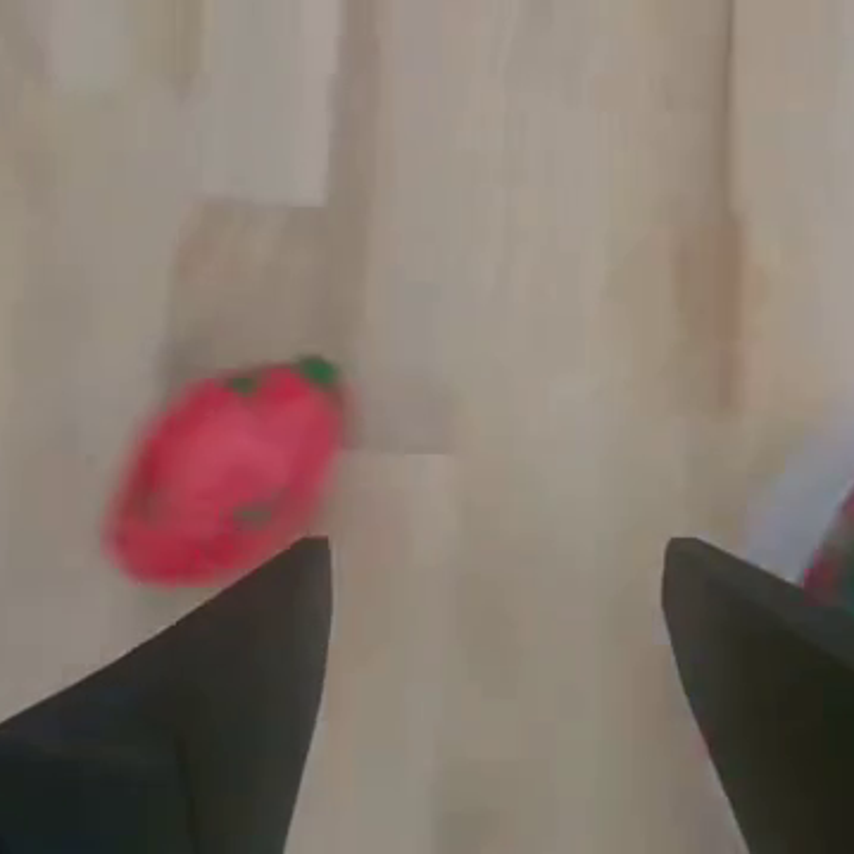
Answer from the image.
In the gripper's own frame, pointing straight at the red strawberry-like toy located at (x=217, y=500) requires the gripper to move down.
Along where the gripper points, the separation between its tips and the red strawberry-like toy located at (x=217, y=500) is 8.9cm.
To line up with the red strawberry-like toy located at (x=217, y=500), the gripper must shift left.
